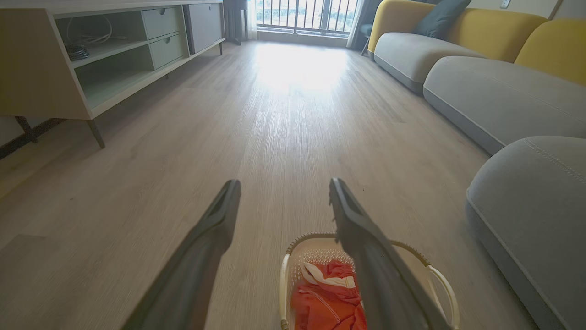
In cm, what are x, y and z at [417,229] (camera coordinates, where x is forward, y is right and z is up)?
(70.9, 39.3, -20.4)

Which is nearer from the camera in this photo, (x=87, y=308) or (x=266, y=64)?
(x=87, y=308)

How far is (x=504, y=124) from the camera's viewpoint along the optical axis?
3.206 feet

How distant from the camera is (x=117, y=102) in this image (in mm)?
936

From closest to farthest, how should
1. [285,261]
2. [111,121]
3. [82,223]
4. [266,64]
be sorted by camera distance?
[285,261] < [82,223] < [111,121] < [266,64]

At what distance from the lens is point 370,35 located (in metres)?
2.98

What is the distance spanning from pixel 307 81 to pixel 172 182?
4.696 feet

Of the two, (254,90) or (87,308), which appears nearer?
(87,308)

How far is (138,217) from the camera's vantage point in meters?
0.67

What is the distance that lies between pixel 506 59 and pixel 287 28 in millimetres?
2921

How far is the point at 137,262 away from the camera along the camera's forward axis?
22.36 inches

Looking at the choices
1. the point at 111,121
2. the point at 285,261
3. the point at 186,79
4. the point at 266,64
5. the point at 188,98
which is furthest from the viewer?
the point at 266,64

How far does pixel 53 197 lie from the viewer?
2.341 feet

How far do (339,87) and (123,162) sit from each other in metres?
1.54

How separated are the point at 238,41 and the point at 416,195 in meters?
3.10

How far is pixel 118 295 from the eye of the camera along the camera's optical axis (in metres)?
0.50

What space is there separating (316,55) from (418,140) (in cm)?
206.6

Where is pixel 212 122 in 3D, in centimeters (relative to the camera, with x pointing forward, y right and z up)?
(118.0, -43.0, 22.7)

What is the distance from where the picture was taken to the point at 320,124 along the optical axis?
4.069ft

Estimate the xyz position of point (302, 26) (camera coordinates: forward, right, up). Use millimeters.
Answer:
(3546, 143, 2265)

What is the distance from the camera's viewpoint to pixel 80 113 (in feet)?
2.55

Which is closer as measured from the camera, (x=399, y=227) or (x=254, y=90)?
(x=399, y=227)

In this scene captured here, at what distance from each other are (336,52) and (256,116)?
2.37 metres
